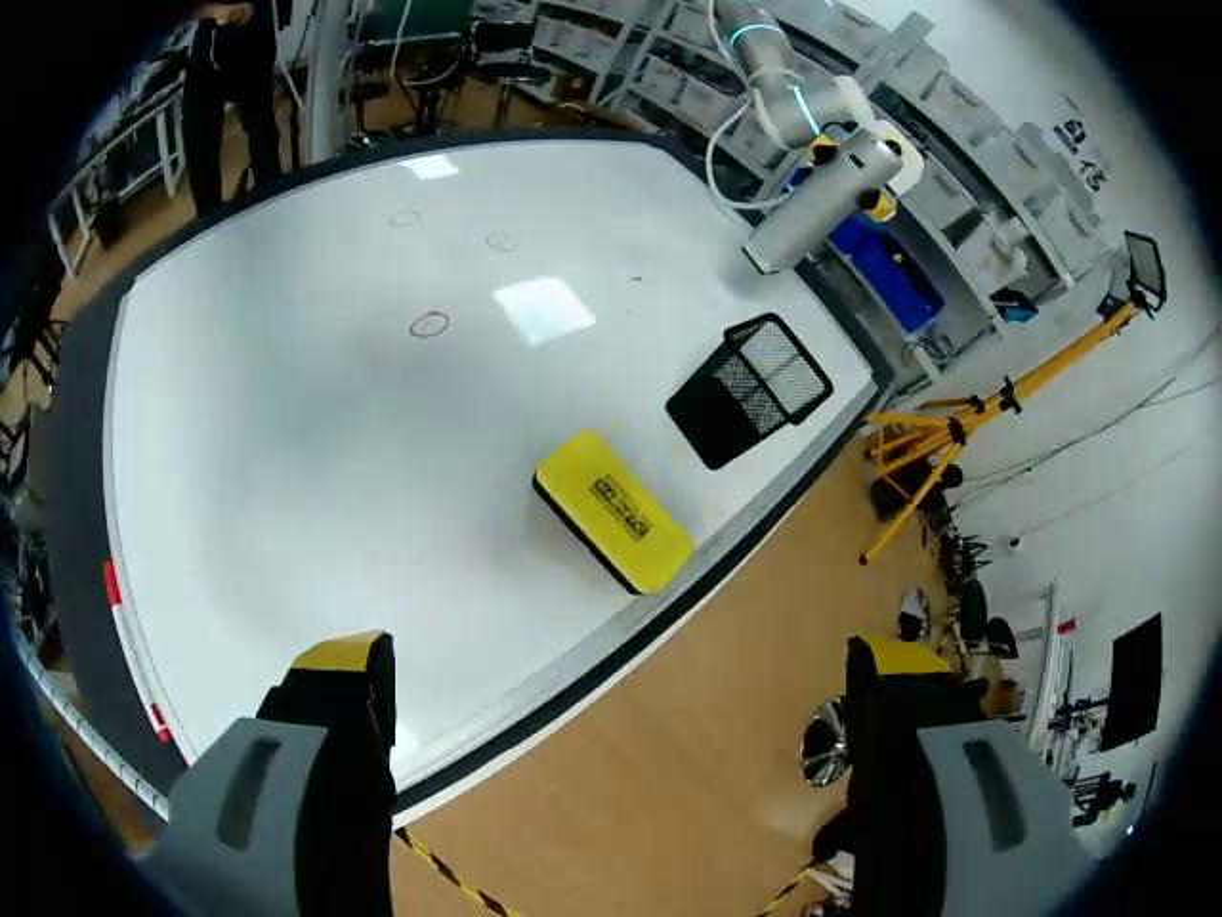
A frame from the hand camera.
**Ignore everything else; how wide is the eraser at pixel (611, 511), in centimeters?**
5.3 centimeters

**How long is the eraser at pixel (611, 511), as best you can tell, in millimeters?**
111 millimeters

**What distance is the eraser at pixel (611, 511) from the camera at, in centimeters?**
25.1 centimeters

